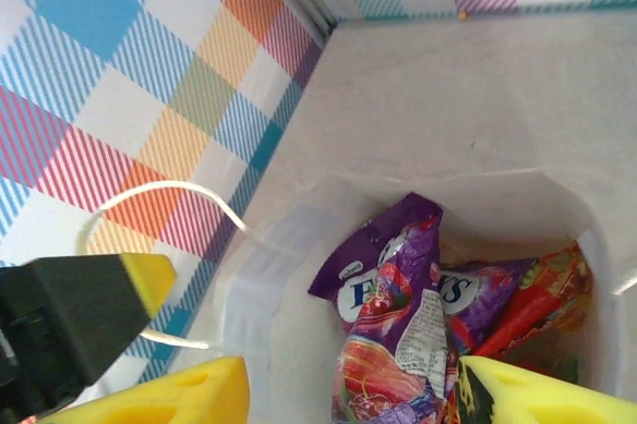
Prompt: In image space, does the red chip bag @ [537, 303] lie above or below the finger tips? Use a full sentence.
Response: The red chip bag @ [537, 303] appears above the finger tips in the 2D image.

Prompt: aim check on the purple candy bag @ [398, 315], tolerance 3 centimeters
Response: no

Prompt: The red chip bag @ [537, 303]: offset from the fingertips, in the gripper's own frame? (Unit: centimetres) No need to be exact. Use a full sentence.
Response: The fingertips will meet the red chip bag @ [537, 303] after a gripper-frame move of 10 centimeters to the right, 7 centimeters down and 12 centimeters forward.

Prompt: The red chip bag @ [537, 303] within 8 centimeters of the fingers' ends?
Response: no

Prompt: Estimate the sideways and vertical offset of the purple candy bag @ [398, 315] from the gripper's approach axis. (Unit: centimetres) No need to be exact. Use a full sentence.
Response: To center the purple candy bag @ [398, 315] on the tool axis, the gripper moves 3 centimeters to the right and 8 centimeters down.

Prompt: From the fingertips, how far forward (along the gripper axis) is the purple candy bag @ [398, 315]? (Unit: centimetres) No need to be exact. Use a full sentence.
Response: The axial distance from the jaws to the purple candy bag @ [398, 315] is 12 centimeters.

